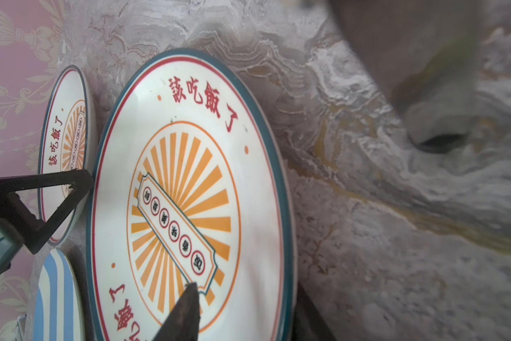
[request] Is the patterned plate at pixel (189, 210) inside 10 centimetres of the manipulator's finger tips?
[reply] Yes.
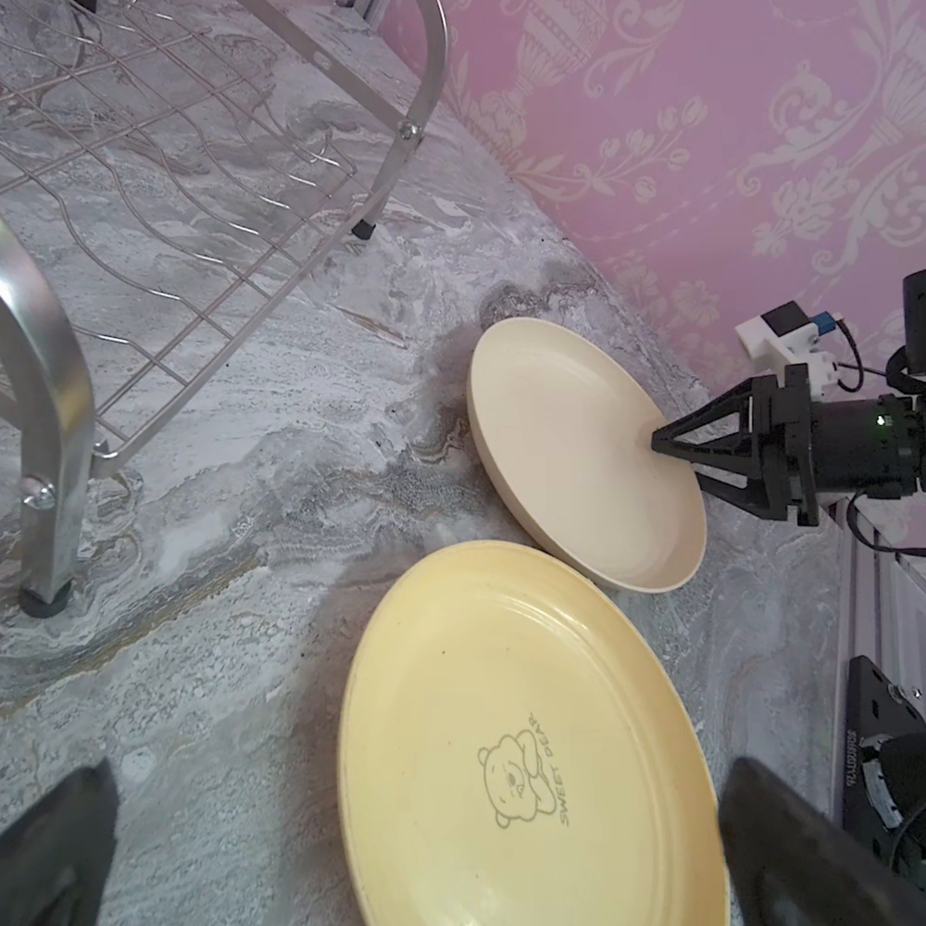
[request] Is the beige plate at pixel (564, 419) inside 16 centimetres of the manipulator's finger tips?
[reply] No.
